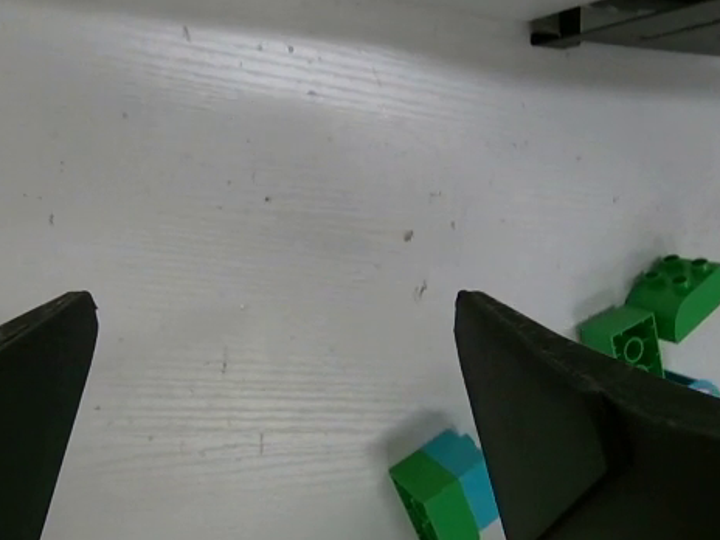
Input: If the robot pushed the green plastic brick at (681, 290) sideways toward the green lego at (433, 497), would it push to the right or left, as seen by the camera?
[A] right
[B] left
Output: B
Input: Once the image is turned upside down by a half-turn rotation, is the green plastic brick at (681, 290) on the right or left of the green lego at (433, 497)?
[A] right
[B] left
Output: B
